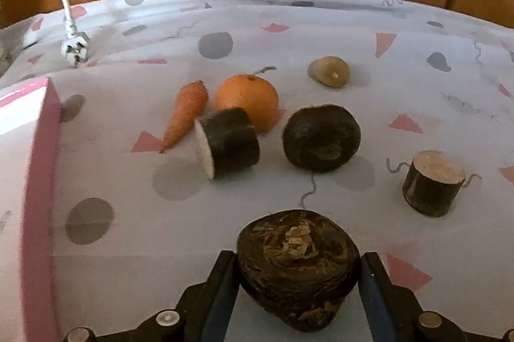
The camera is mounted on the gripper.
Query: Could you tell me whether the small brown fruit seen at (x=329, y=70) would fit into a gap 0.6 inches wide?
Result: Nope.
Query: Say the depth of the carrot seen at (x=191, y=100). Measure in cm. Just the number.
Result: 19.4
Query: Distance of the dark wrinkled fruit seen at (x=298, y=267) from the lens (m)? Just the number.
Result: 0.102
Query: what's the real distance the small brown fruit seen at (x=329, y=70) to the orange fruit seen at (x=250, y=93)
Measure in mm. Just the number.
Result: 85
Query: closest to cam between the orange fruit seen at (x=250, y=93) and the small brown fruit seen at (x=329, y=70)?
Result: orange fruit
